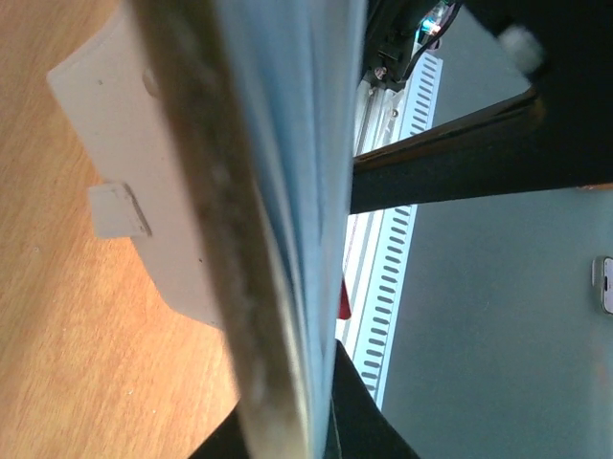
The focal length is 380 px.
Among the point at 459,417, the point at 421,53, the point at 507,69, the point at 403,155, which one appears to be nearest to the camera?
the point at 403,155

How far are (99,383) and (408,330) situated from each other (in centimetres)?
29.0

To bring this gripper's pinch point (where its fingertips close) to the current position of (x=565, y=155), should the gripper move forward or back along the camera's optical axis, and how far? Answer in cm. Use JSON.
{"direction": "back", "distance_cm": 4.3}

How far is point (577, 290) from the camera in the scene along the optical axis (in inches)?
19.25

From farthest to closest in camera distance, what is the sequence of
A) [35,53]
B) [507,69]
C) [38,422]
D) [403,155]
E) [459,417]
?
1. [507,69]
2. [459,417]
3. [35,53]
4. [38,422]
5. [403,155]

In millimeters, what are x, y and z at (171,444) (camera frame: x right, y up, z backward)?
(-108, -178, -304)

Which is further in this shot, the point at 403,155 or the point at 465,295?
the point at 465,295

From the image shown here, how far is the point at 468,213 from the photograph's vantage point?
449 millimetres

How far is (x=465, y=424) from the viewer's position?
398 millimetres

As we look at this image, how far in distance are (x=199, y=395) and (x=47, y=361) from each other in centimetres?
12.0

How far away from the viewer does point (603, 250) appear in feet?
1.705

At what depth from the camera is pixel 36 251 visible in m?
0.295

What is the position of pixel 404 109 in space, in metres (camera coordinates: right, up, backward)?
(0.120, 0.139, -0.444)

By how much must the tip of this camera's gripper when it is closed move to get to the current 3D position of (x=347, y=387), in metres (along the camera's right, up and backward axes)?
(0.007, 0.005, 0.028)

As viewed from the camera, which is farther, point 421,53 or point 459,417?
point 421,53

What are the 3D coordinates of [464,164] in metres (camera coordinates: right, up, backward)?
(0.028, 0.011, -0.064)

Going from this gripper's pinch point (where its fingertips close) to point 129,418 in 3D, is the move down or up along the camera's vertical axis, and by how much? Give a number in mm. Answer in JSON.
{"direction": "down", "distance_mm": 120}

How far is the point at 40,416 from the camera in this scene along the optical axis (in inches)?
10.93

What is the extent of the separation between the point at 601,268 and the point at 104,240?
0.594 m

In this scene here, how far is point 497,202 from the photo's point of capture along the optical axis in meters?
0.469

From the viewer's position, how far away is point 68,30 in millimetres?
331

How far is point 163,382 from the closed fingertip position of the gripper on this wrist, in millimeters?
262

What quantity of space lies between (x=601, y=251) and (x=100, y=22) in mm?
666

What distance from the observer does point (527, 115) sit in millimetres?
57

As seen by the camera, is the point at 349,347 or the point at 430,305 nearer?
the point at 349,347

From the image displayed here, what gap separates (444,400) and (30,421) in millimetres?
374
